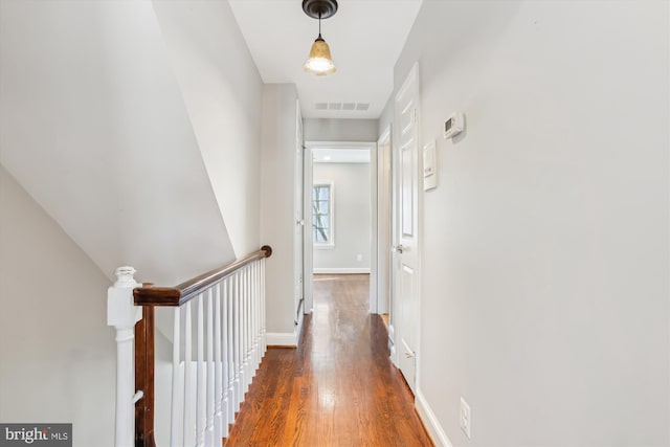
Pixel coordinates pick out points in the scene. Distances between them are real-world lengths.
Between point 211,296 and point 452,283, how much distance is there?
3.63 feet

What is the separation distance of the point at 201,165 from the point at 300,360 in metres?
1.80

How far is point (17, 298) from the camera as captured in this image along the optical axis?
6.84ft

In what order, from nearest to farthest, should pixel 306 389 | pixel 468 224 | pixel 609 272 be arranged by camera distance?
pixel 609 272 → pixel 468 224 → pixel 306 389

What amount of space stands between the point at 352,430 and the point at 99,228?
1.84 metres

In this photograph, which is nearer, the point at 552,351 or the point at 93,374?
the point at 552,351

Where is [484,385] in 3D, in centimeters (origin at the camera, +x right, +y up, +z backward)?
(54, -59, -115)

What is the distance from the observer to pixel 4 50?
3.72 ft

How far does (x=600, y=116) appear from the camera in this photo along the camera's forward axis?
2.21 ft

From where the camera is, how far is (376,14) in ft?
6.49

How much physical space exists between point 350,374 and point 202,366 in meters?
1.33

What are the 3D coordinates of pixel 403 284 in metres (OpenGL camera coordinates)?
(0.52, -0.46, -2.39)

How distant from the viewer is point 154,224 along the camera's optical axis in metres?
1.82

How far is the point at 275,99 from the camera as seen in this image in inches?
116

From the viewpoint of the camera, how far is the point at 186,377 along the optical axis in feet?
3.83

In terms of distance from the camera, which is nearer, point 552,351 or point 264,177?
point 552,351

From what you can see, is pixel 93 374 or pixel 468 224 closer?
pixel 468 224

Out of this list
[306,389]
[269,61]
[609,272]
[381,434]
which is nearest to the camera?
[609,272]

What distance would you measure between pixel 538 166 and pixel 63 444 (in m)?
2.80

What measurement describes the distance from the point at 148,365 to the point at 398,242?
1.94 meters

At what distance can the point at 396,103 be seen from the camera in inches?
102

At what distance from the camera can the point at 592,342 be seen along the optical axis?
70 cm

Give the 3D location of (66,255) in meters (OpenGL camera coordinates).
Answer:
(-1.82, -0.22, -2.16)
